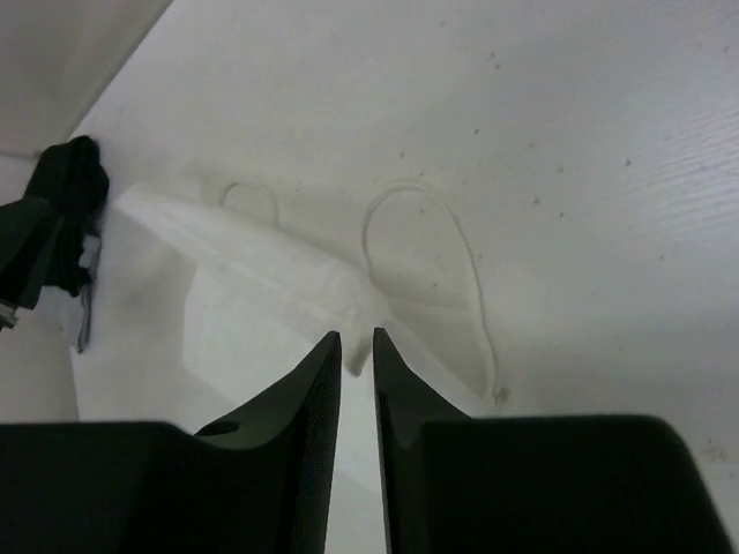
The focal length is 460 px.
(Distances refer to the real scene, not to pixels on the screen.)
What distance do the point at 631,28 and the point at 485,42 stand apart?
0.244 ft

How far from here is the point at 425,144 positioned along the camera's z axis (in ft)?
0.923

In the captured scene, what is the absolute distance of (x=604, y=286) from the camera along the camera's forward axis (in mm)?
221

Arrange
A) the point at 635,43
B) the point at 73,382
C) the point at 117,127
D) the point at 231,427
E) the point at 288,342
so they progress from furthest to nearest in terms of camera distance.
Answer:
the point at 73,382, the point at 117,127, the point at 288,342, the point at 635,43, the point at 231,427

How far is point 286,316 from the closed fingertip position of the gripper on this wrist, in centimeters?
22.6

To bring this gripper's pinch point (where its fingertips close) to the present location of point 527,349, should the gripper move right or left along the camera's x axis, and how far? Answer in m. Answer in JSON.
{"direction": "right", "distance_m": 0.090}

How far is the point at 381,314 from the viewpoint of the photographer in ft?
1.008

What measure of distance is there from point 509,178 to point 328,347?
0.167m

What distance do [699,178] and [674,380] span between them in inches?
3.56

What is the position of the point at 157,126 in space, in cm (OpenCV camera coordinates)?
(-23.6, -17.1, 49.8)

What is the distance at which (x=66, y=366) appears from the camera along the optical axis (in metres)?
0.766

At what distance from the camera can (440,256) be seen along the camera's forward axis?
27.9 centimetres

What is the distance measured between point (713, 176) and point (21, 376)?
2.957ft

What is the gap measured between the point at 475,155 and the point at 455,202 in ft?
0.095

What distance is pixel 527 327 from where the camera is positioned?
0.809 ft

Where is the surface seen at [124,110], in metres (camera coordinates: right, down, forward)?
(-0.303, -0.210, 0.551)

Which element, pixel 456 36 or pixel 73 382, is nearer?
pixel 456 36

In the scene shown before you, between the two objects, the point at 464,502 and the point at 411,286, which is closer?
the point at 464,502

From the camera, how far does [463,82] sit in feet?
0.862

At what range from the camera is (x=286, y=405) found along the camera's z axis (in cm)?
8.7

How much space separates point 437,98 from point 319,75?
0.359 ft

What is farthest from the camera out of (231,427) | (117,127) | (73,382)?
(73,382)

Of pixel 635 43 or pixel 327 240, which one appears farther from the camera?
pixel 327 240

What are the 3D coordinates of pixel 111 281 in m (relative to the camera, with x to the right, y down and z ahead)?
(-0.347, 0.000, 0.601)

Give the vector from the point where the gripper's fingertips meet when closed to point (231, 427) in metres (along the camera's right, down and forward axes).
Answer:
(-0.018, 0.005, -0.074)

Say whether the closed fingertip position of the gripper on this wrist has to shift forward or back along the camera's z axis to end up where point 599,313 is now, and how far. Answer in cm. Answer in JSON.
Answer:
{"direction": "forward", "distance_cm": 7.4}

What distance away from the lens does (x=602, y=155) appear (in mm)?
218
